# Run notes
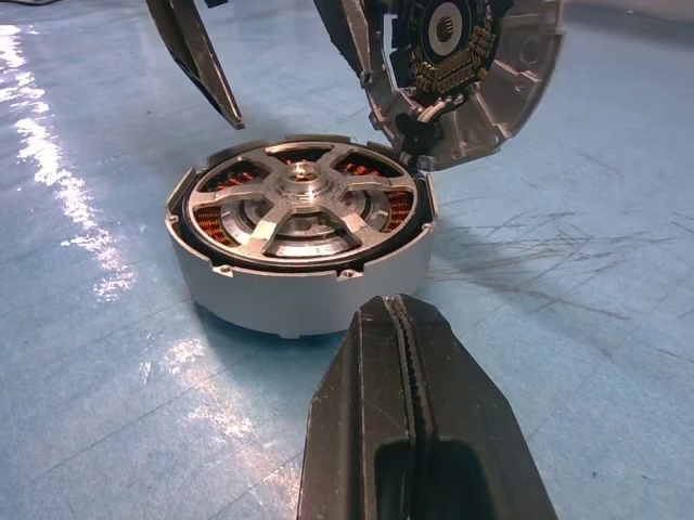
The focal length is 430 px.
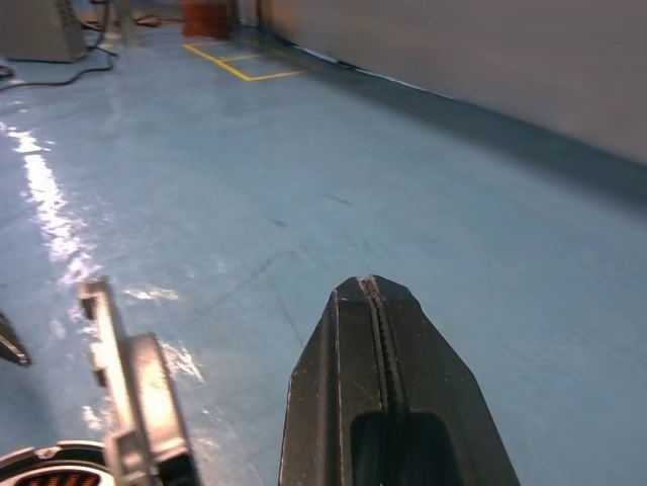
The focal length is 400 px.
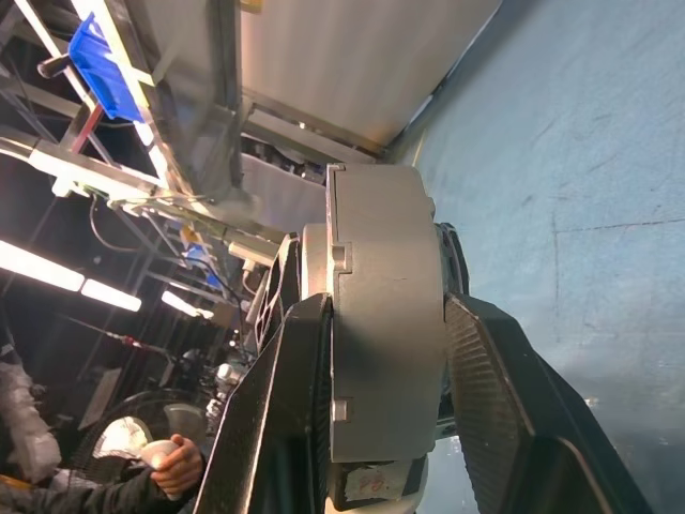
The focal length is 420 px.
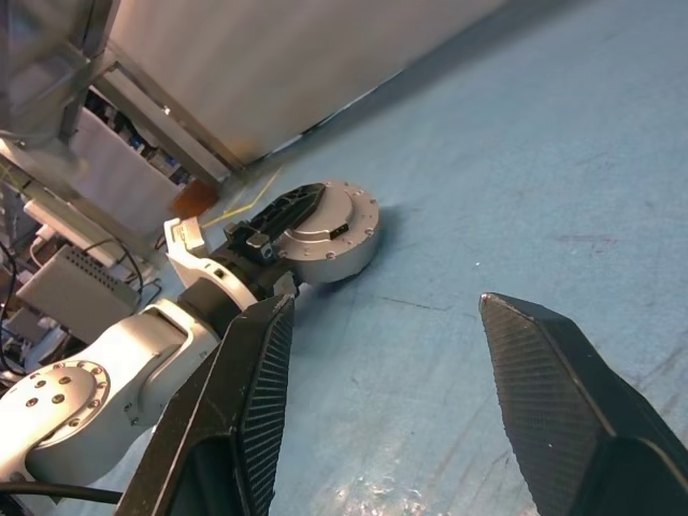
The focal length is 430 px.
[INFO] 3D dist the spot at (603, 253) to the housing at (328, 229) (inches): 7
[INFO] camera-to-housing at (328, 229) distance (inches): 12
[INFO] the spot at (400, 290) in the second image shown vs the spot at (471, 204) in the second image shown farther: spot at (471, 204) in the second image shown
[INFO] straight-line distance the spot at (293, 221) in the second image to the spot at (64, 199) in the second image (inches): 8
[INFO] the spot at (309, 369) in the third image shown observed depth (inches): 3
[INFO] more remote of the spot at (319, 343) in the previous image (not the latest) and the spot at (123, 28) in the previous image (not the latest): spot at (123, 28) in the previous image (not the latest)
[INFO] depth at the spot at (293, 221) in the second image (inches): 13
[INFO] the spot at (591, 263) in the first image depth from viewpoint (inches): 7
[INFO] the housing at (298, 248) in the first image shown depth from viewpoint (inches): 5
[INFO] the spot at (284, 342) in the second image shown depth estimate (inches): 9
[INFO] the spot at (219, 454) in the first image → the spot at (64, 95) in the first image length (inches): 13
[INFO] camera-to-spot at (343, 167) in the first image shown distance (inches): 7
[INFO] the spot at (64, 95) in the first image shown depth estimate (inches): 13
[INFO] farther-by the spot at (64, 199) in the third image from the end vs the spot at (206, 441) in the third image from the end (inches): 7
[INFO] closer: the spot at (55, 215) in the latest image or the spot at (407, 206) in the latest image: spot at (407, 206) in the latest image
